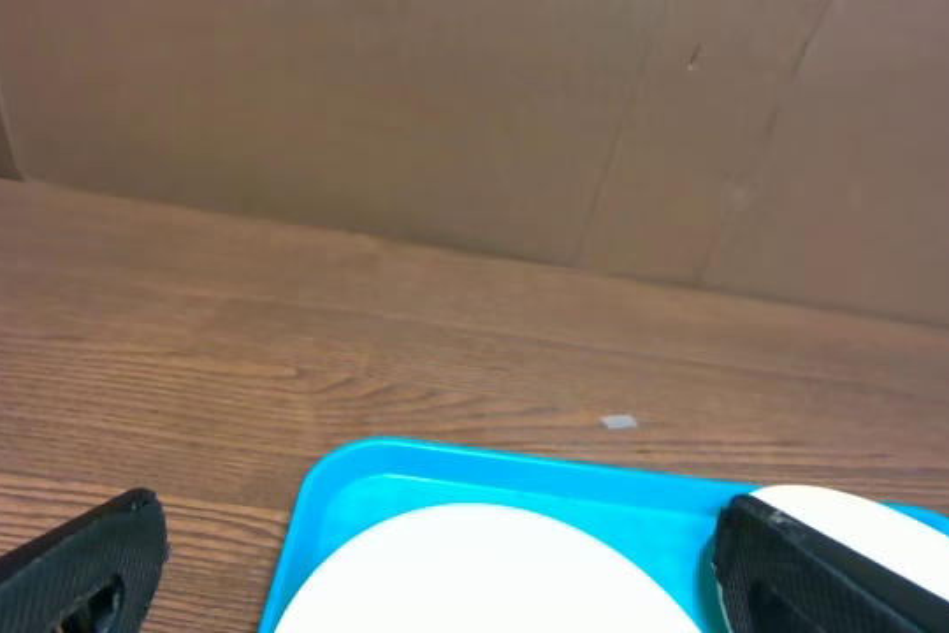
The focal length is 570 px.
[request] how much distance between gripper fingers and the tray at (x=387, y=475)
(Unit: meters) Roughly is fine. Digits only.
[reply] 0.23
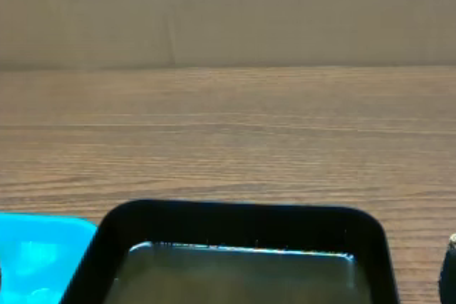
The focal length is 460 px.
[request] how much distance between gripper fingers and the shiny brownish liquid
(Unit: meters) Roughly is fine. Digits only.
[reply] 0.23
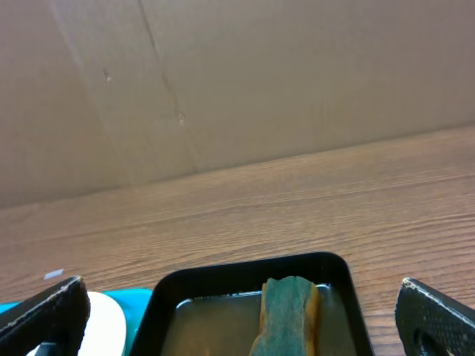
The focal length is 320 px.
[request] how much distance between gripper fingers and the shiny brownish liquid
(Unit: meters) Roughly is fine. Digits only.
[reply] 0.24
